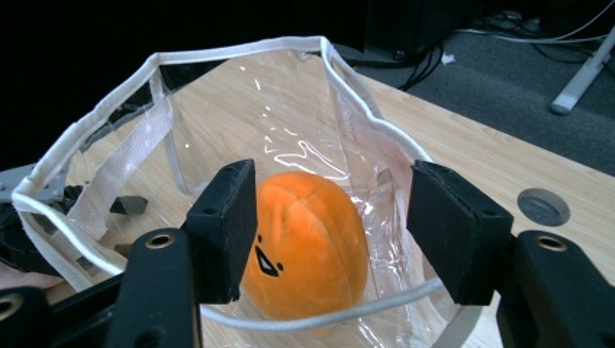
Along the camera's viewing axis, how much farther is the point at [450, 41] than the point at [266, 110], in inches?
About 45.4in
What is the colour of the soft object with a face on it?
The soft object with a face is orange.
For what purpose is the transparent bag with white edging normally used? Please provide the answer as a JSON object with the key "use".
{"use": "holding and carrying items"}
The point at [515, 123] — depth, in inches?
About 49.3in
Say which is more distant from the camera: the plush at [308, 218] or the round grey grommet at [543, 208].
The round grey grommet
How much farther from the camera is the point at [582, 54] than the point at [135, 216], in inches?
About 42.3in
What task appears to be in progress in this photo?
Picking up a plush toy from, or placing it into, a clear bag.
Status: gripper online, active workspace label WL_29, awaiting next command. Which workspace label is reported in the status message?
WL_29
